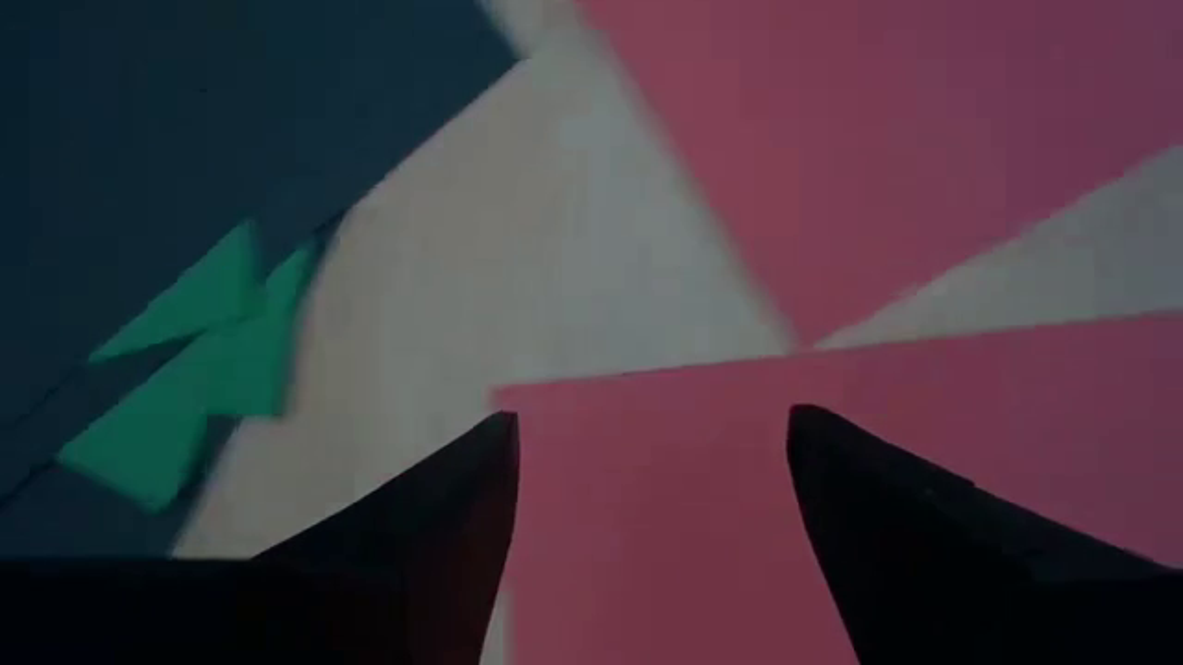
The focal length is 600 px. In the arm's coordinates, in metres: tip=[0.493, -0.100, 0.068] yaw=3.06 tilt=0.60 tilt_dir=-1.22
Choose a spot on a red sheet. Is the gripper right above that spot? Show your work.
Red sheet: at (668, 575)
Where the gripper would land: (692, 439)
Error right in the picture ≈ -0.008 m
Error up in the picture ≈ -0.038 m
Picture right, in the arm's axes = (cos(yaw), sin(yaw)) = (cos(3.06), sin(3.06)) = (-0.997, 0.082)
Picture up, in the arm's axes = (-sin(yaw), cos(yaw)) = (-0.082, -0.997)
Move = error right × picture right + error up × picture up = -0.008 × (-0.997, 0.082) + (-0.038) × (-0.082, -0.997) = (0.011, 0.037) m
Goal = tip + move = (0.493, -0.100) + (0.011, 0.037) = (0.504, -0.063) m
Distance to move = √(0.011² + 0.037²) = 0.039 m
Lined up (within 0.02 m)? 0.039 ≥ 0.02, so no
